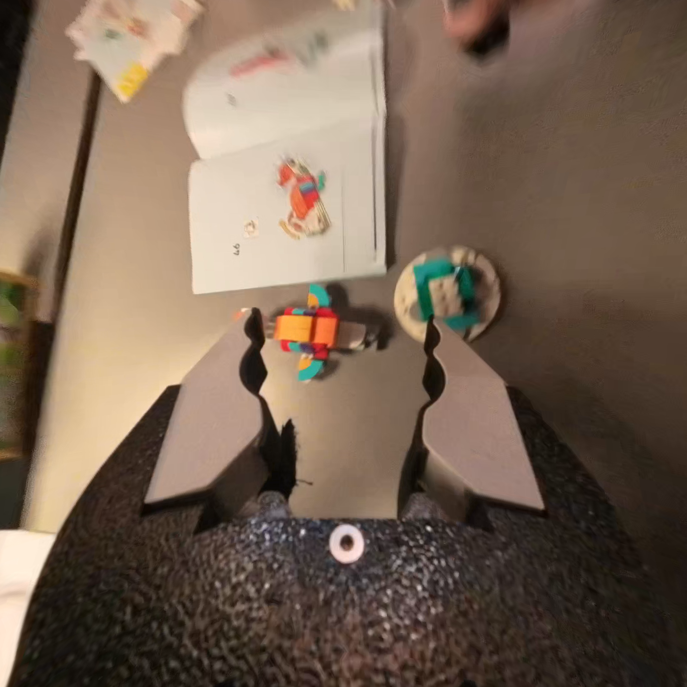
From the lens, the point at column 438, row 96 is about 21.0 cm away.
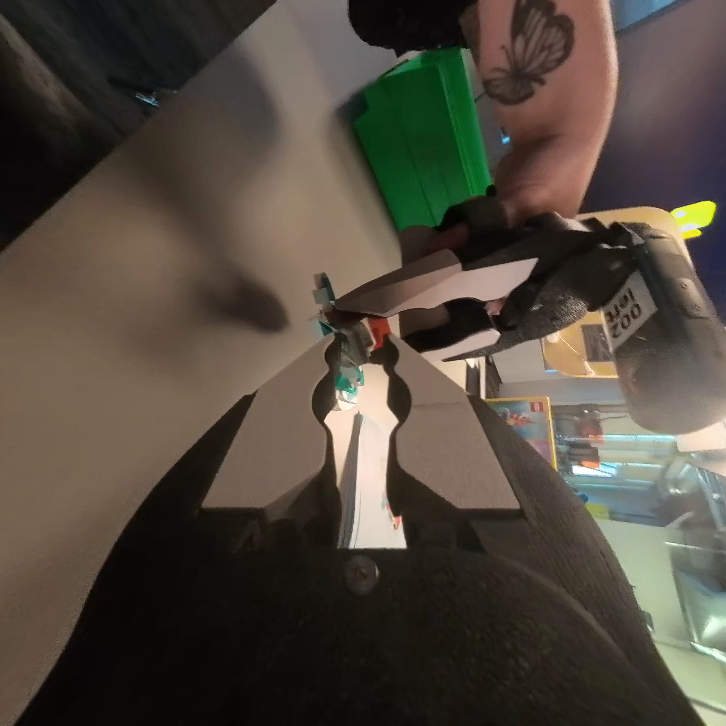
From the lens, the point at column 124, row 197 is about 14.3 cm away.
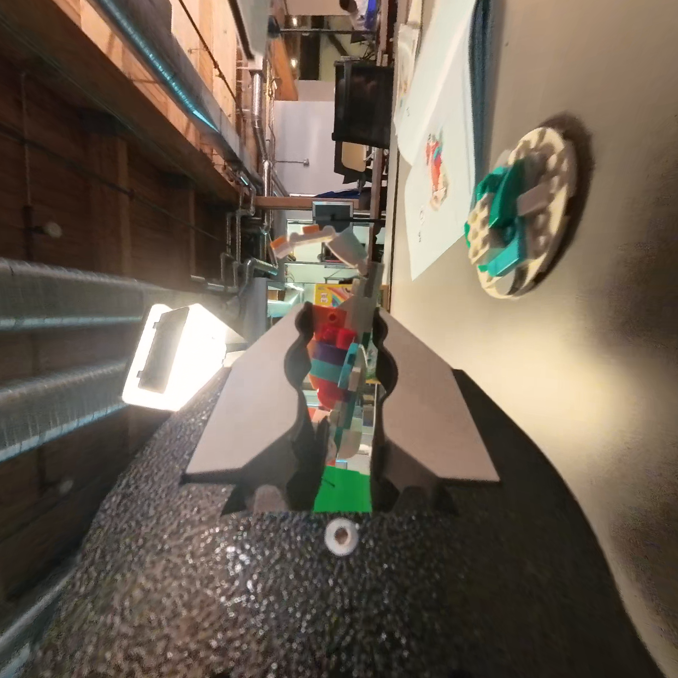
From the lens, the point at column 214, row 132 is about 359.5 cm away.
